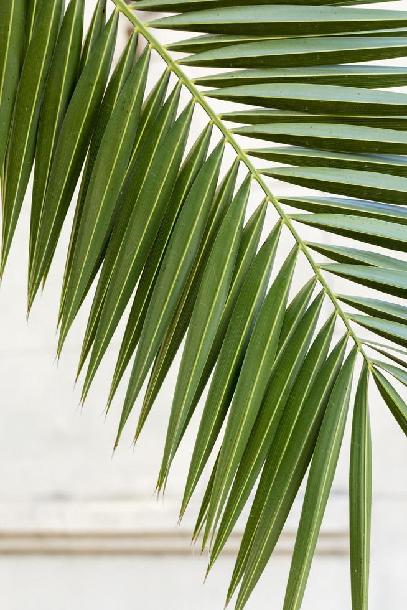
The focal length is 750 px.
(1) How big is the green leaflet at (205, 318) along its longest side?
[A] 47 centimetres [B] 30 centimetres
Solution: [B]
(2) Would the green leaflet at (205, 318) go between two walls 4 centimetres apart?
[A] No [B] Yes
Solution: [B]
